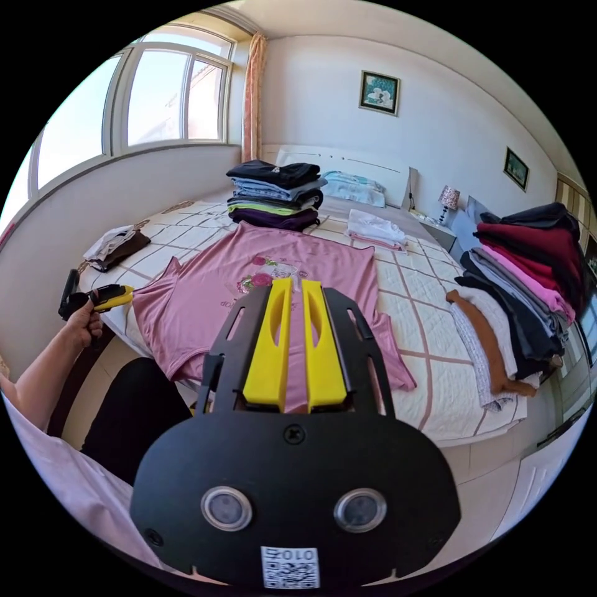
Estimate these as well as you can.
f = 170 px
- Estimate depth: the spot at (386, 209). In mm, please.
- About 1303 mm
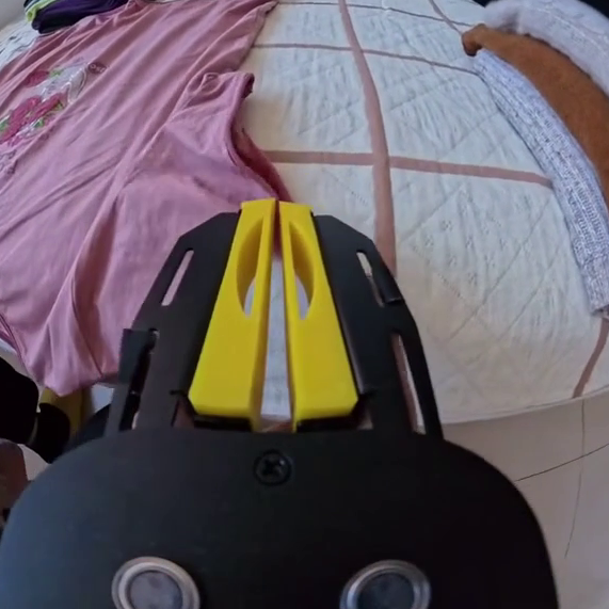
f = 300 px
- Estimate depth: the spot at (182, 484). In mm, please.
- About 47 mm
